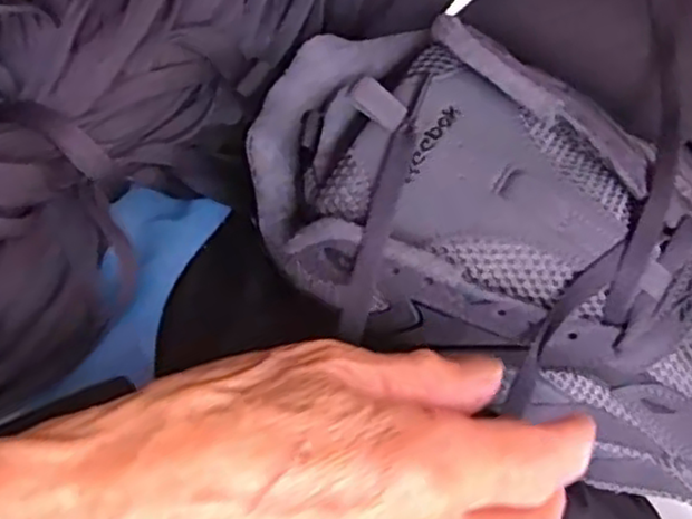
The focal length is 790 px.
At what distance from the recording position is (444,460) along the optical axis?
0.624ft

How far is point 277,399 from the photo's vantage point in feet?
0.64

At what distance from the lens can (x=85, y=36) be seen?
0.28 m

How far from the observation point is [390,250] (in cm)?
25.6

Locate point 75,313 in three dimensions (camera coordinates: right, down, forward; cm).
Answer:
(-9.0, 1.8, 28.3)

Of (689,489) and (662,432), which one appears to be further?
(689,489)

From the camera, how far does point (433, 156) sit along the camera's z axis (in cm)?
26.3

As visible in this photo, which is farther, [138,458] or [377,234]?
[377,234]

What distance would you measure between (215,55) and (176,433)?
165 mm

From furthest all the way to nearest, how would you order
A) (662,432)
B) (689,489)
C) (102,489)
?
1. (689,489)
2. (662,432)
3. (102,489)

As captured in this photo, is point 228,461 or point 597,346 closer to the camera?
point 228,461

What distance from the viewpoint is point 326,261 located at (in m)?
0.28

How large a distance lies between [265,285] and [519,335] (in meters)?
0.11

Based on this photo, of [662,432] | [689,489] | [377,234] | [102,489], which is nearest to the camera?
[102,489]

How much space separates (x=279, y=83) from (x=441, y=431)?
17.3 cm

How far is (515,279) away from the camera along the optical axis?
10.25 inches

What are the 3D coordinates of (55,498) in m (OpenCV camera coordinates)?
(-0.062, 0.051, 0.184)

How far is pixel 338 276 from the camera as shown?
0.897ft

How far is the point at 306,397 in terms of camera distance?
196 mm

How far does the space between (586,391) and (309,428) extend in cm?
13.2

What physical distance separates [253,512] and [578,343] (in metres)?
0.13

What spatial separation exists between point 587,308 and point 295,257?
4.13 inches

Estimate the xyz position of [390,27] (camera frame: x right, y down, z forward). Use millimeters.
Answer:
(19, -96, 325)
